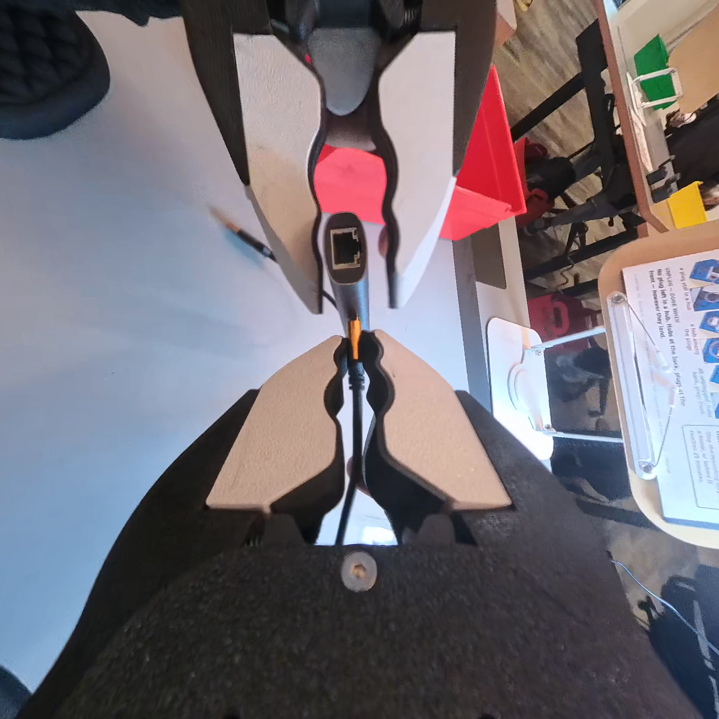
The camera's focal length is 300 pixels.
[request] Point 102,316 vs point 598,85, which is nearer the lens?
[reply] point 102,316
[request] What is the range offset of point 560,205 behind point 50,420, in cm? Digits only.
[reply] 221.1
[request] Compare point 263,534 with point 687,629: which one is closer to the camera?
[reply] point 263,534
